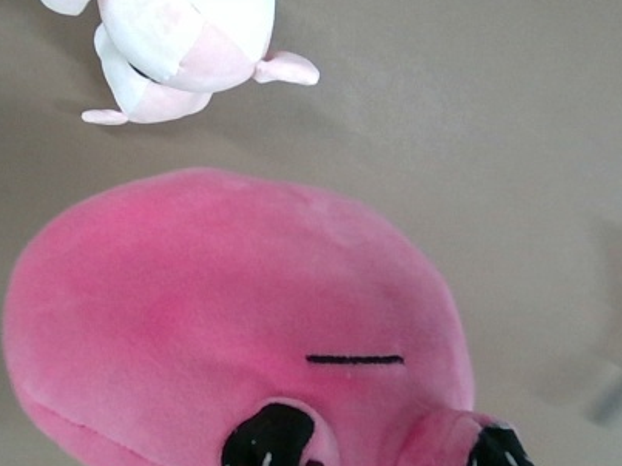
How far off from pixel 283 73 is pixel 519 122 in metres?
0.33

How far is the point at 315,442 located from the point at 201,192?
105 millimetres

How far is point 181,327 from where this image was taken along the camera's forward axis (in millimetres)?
198

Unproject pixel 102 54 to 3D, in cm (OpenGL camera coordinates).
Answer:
(-15.5, 13.1, -45.8)

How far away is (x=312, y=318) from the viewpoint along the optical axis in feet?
0.65

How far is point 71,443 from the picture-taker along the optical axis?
7.56 inches

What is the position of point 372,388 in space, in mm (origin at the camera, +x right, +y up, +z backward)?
(20, -49, -186)

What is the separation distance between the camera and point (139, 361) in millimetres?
194

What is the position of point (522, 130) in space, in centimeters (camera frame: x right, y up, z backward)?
(22.0, 10.6, -63.2)

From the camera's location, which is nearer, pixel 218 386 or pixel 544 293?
pixel 218 386

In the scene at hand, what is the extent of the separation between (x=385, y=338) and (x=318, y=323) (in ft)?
0.07

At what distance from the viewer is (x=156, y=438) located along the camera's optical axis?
7.26 inches

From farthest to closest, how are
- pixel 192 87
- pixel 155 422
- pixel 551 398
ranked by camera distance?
pixel 551 398 > pixel 192 87 > pixel 155 422

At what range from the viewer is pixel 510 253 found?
2.227 feet

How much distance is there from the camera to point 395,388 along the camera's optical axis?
18.7 centimetres

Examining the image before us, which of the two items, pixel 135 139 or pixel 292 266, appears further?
pixel 135 139

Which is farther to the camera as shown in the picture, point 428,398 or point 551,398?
point 551,398

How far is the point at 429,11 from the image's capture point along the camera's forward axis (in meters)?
0.56

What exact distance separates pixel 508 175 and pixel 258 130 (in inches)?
10.94

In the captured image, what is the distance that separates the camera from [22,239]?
50.9cm

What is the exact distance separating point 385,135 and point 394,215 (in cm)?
8.3

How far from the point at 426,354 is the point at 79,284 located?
12.1 centimetres

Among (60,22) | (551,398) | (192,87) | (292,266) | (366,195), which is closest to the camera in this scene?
(292,266)
